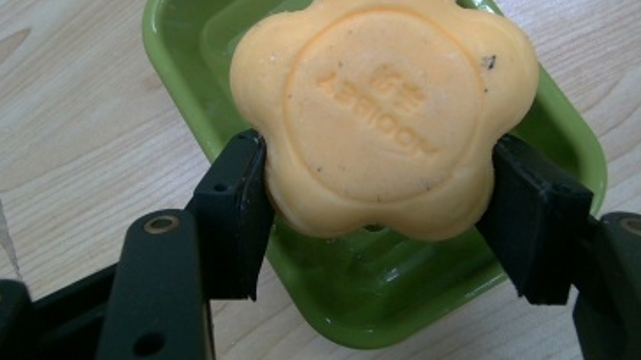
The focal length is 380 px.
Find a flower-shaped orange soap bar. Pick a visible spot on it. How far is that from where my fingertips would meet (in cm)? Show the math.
Where the fingertips would meet: at (367, 156), depth: about 11.2 cm
Flower-shaped orange soap bar: at (383, 78), depth: about 6.6 cm
Ahead = object depth - fingertip depth = 6.6 - 11.2 = -4.6 cm
Right of the fingertips: about -0.1 cm
Down from the fingertips: about -1.4 cm
Total distance = sqrt(ahead^2 + right^2 + down^2) = sqrt((-4.6)^2 + (-0.1)^2 + (-1.4)^2) = 4.8 cm
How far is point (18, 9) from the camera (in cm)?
17.1
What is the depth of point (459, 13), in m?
0.069
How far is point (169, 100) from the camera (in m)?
0.156
